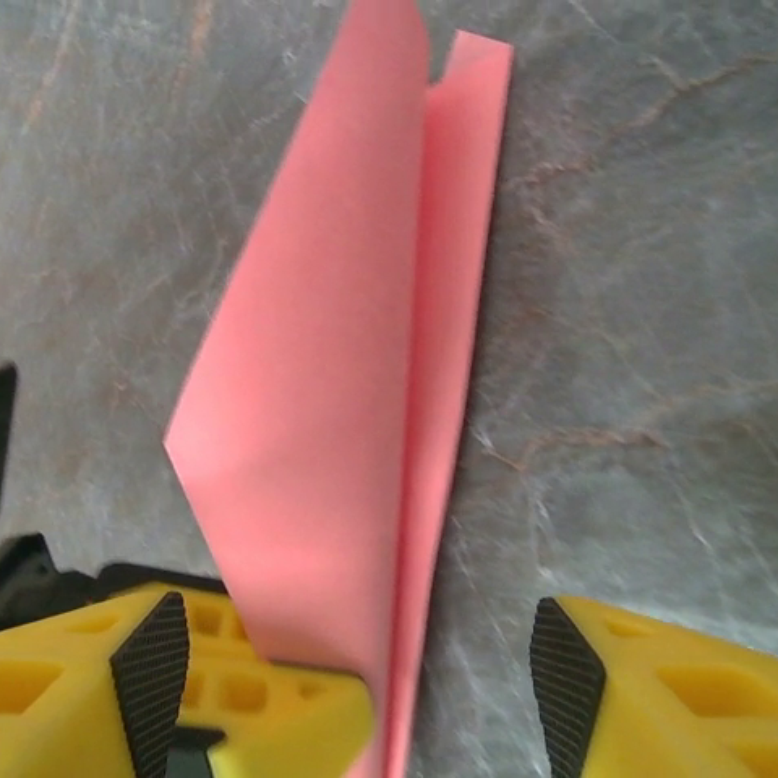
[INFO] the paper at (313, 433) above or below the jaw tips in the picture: Above.
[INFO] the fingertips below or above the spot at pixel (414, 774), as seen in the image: Above.
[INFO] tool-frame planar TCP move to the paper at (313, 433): Left: 0.009 m and up: 0.007 m.
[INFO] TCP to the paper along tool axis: 0.042 m.
